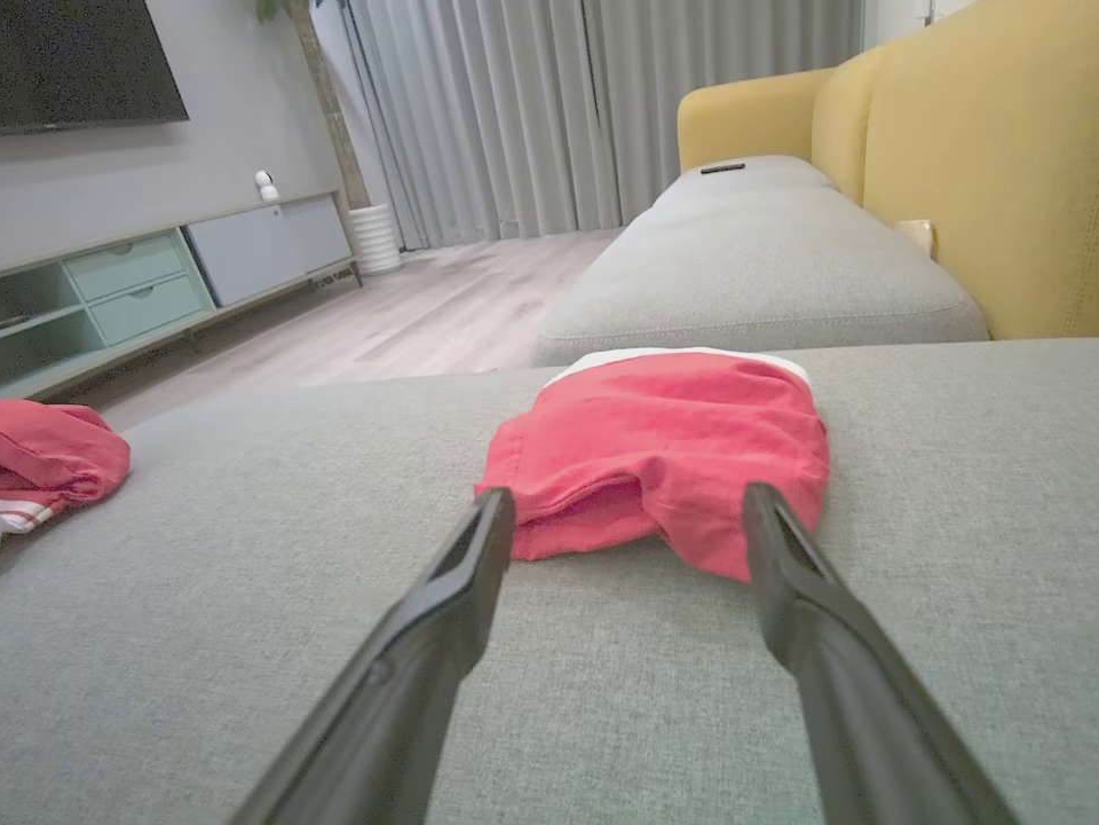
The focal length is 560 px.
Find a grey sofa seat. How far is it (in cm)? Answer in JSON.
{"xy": [753, 267], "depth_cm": 74.6}
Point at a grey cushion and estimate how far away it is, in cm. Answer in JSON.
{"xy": [1084, 534], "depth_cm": 22.8}
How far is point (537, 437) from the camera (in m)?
0.278
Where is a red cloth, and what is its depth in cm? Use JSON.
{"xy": [651, 433], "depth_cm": 26.1}
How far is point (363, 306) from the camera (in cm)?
267.1
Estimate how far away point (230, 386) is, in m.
1.879
